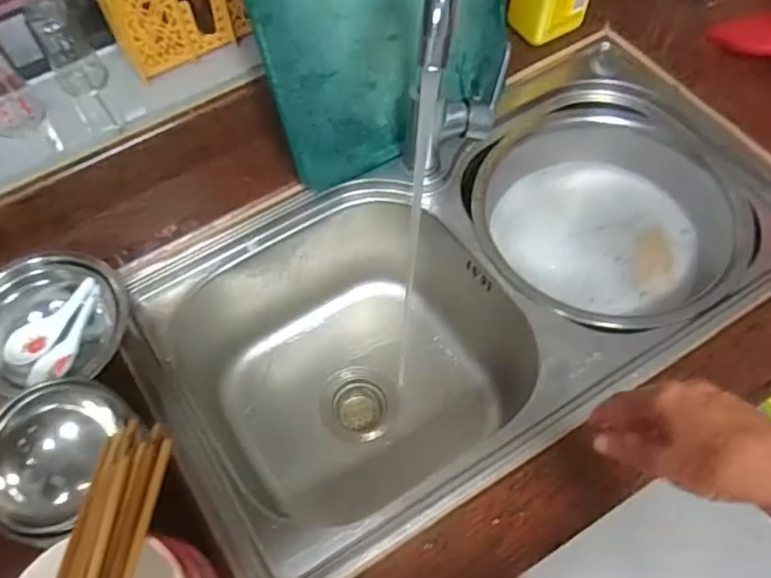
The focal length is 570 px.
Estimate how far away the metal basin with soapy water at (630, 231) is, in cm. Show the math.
Edge pixels: (472, 217), (755, 217)
Actual span ≈ 35.7 cm
Span in the image = 755 − 472 = 283 px
Distance from the camera = focal length × actual span ÷ span in the image = 570 × 35.7 ÷ 283 = 71.9 cm
